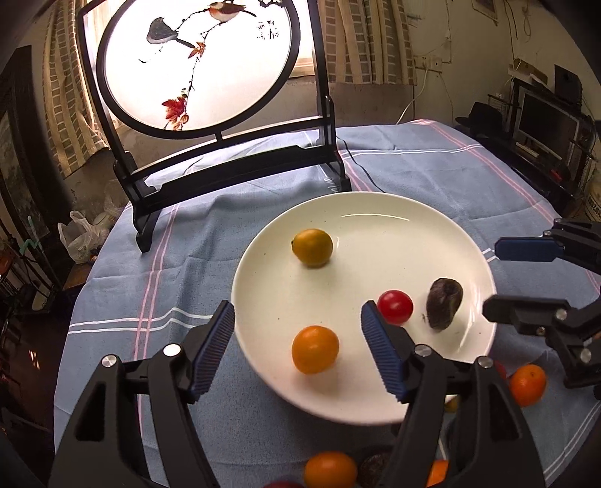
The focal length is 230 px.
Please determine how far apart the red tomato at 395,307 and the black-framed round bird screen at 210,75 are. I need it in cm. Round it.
Looks like 36 centimetres.

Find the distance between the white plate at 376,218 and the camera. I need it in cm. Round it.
Roughly 27 centimetres.

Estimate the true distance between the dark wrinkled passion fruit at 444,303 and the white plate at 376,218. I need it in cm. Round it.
The distance is about 15 centimetres.

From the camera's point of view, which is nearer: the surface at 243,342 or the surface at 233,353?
Pretty sure it's the surface at 243,342.

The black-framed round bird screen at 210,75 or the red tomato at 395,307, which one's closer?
The red tomato.

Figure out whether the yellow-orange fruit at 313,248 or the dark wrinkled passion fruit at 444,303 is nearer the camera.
The dark wrinkled passion fruit, I think.

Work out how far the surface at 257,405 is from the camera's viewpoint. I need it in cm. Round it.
About 15 centimetres.

